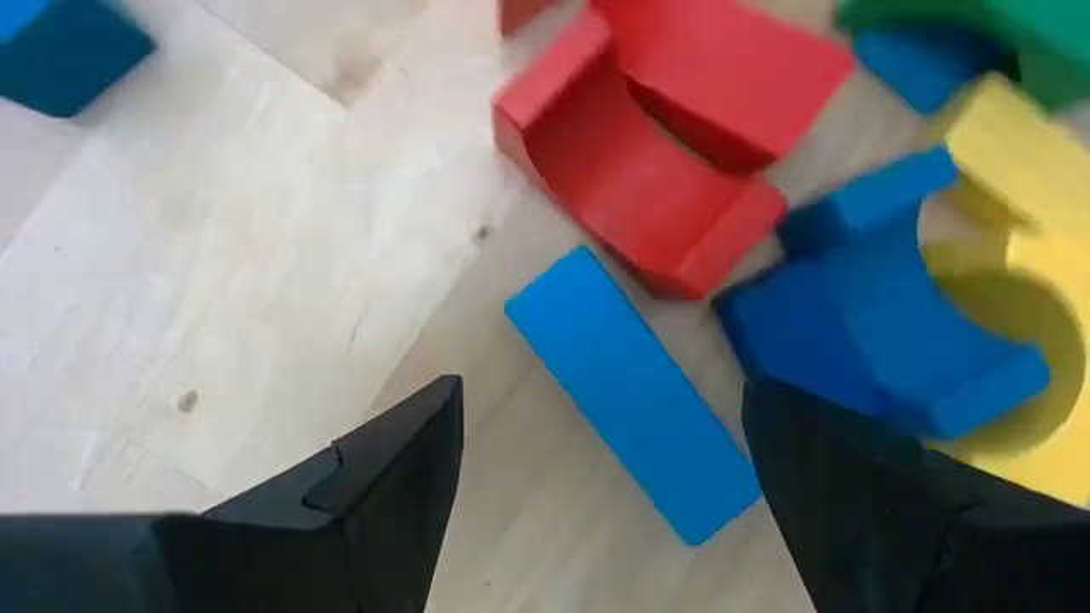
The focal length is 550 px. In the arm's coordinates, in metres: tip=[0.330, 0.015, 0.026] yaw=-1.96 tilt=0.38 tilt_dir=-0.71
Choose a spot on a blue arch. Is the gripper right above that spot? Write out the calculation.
Blue arch: pixel (879, 332)
Going straight down, the gripper lands at: (585, 396)
Offset right in the picture ≈ 0.072 m
Offset up in the picture ≈ 0.014 m
Picture right, in the arm's axes = (cos(yaw), sin(yaw)) = (cos(-1.96), sin(-1.96)) = (-0.379, -0.925)
Picture up, in the arm's axes = (-sin(yaw), cos(yaw)) = (0.925, -0.379)
Move = offset right × picture right + offset up × picture up = 0.072 × (-0.379, -0.925) + 0.014 × (0.925, -0.379) = (-0.014, -0.072) m
New position = tip + move = (0.330, 0.015) + (-0.014, -0.072) = (0.316, -0.057) m
Distance to move = √((-0.014)² + (-0.072)²) = 0.073 m
Lined up (within 0.02 m)? 0.073 ≥ 0.02, so no
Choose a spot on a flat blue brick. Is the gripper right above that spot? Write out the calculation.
Flat blue brick: pixel (636, 395)
Going straight down, the gripper lands at: (585, 396)
Offset right in the picture ≈ 0.011 m
Offset up in the picture ≈ 0.000 m
Picture right, in the arm's axes = (cos(yaw), sin(yaw)) = (cos(-1.96), sin(-1.96)) = (-0.379, -0.925)
Picture up, in the arm's axes = (-sin(yaw), cos(yaw)) = (0.925, -0.379)
Move = offset right × picture right + offset up × picture up = 0.011 × (-0.379, -0.925) + 0.000 × (0.925, -0.379) = (-0.004, -0.010) m
New position = tip + move = (0.330, 0.015) + (-0.004, -0.010) = (0.326, 0.005) m
Distance to move = √((-0.004)² + (-0.010)²) = 0.011 m
Lined up (within 0.02 m)? 0.011 < 0.02, so yes
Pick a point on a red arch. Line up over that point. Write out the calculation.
Red arch: pixel (668, 150)
Going straight down, the gripper lands at: (585, 396)
Offset right in the picture ≈ 0.020 m
Offset up in the picture ≈ 0.057 m
Picture right, in the arm's axes = (cos(yaw), sin(yaw)) = (cos(-1.96), sin(-1.96)) = (-0.379, -0.925)
Picture up, in the arm's axes = (-sin(yaw), cos(yaw)) = (0.925, -0.379)
Move = offset right × picture right + offset up × picture up = 0.020 × (-0.379, -0.925) + 0.057 × (0.925, -0.379) = (0.045, -0.040) m
New position = tip + move = (0.330, 0.015) + (0.045, -0.040) = (0.375, -0.025) m
Distance to move = √(0.045² + (-0.040)²) = 0.060 m
Lined up to begin with (within 0.02 m)? 0.060 ≥ 0.02, so no
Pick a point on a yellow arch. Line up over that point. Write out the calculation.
Yellow arch: pixel (1005, 257)
Going straight down, the gripper lands at: (585, 396)
Offset right in the picture ≈ 0.090 m
Offset up in the picture ≈ 0.030 m
Picture right, in the arm's axes = (cos(yaw), sin(yaw)) = (cos(-1.96), sin(-1.96)) = (-0.379, -0.925)
Picture up, in the arm's axes = (-sin(yaw), cos(yaw)) = (0.925, -0.379)
Move = offset right × picture right + offset up × picture up = 0.090 × (-0.379, -0.925) + 0.030 × (0.925, -0.379) = (-0.006, -0.095) m
New position = tip + move = (0.330, 0.015) + (-0.006, -0.095) = (0.324, -0.080) m
Distance to move = √((-0.006)² + (-0.095)²) = 0.095 m
Lined up to begin with (within 0.02 m)? 0.095 ≥ 0.02, so no
